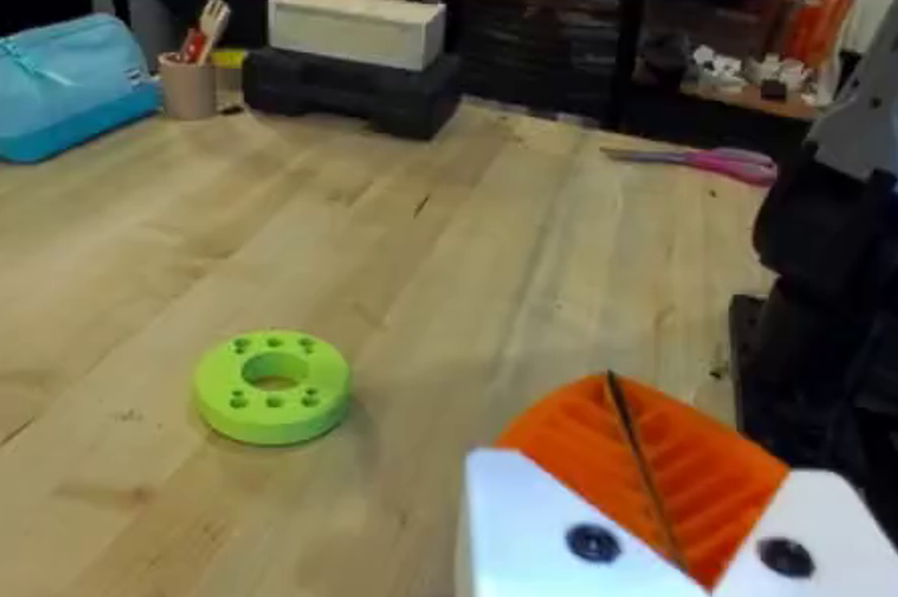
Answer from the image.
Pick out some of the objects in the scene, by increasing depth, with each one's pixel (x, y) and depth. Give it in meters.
green ring: [227, 398]; 0.404 m
pen cup: [188, 87]; 0.793 m
black box: [402, 103]; 0.823 m
pink scissors: [745, 166]; 0.856 m

